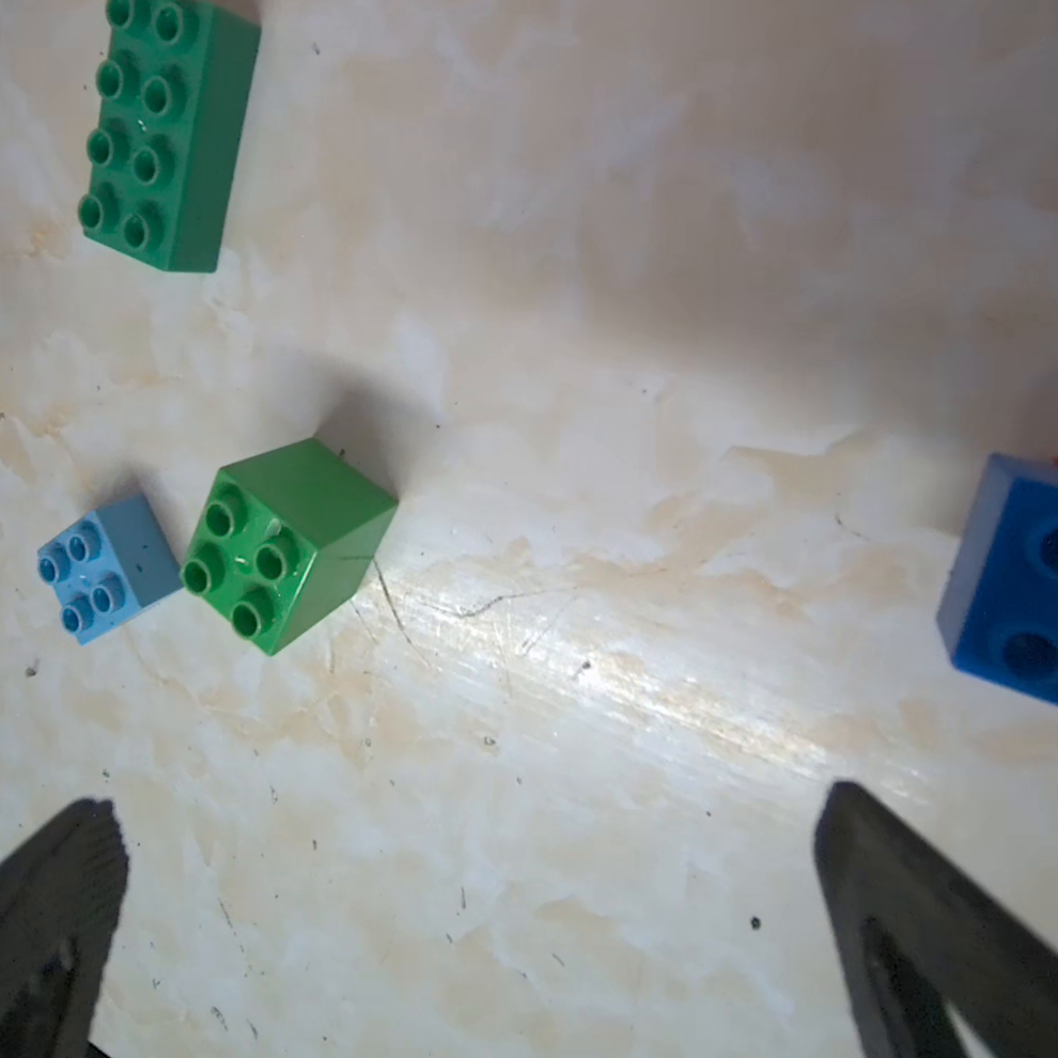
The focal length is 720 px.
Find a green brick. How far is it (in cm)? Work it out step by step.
Location: (182, 51)
Edge pixels: (99, 115), (239, 141)
Span in the image = sqrt((239 - 99)^2 + (141 - 115)^2) = 142 px
True span ≈ 3.7 cm
Depth = focal length * true span / span in the image = 720 * 3.7 / 142 = 18.8 cm
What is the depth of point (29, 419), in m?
0.248
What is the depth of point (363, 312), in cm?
19.3
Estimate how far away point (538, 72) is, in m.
0.166
